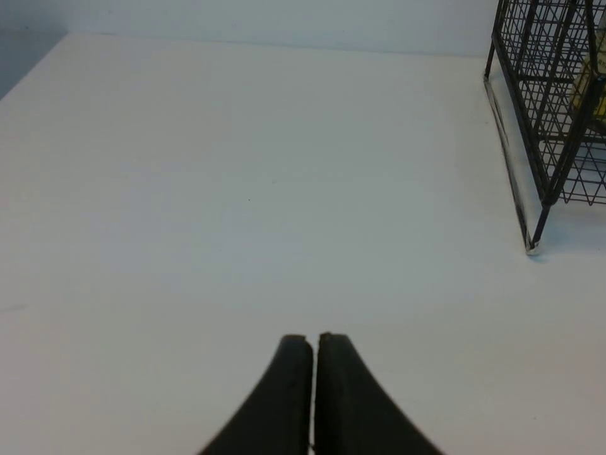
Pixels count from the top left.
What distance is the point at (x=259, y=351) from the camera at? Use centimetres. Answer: 27.3 centimetres
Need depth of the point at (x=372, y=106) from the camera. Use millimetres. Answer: 454 millimetres
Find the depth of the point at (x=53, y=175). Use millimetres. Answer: 372 millimetres
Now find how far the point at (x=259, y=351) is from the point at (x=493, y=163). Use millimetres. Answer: 223 millimetres
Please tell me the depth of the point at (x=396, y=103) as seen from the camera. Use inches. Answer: 18.1 inches
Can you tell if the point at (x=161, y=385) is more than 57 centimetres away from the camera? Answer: No
